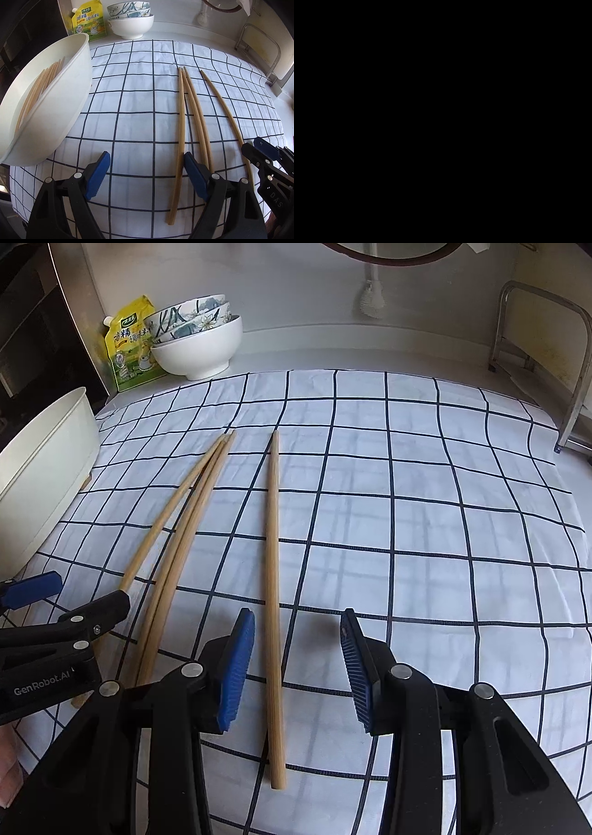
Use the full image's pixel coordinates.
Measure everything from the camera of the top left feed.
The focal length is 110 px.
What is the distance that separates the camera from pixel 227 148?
121 millimetres

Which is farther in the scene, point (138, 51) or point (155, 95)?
point (138, 51)

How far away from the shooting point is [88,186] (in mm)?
63

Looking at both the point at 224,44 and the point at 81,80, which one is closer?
the point at 81,80

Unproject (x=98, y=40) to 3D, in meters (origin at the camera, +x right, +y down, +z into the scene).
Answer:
(-0.169, -0.288, 0.286)

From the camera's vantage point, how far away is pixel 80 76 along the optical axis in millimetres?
107

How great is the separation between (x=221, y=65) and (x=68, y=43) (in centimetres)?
36.3

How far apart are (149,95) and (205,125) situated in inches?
3.44

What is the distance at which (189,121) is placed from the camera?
137mm

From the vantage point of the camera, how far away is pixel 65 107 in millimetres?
96

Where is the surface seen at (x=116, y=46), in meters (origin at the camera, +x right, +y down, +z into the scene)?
(-0.073, -0.185, 0.216)

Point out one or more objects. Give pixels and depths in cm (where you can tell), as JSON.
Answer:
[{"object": "checked cloth", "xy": [138, 91], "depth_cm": 16.0}, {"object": "white basin", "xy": [73, 102], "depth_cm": 11.0}, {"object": "yellow seasoning pouch", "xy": [88, 24]}, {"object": "single chopstick", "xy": [228, 112], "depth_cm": 14.3}, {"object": "metal rack", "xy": [278, 54]}]

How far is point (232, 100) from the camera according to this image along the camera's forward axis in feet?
0.518

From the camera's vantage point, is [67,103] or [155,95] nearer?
[67,103]

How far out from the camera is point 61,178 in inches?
4.06

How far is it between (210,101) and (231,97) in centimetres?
5.7

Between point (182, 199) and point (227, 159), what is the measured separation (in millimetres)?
78

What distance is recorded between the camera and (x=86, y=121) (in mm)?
139
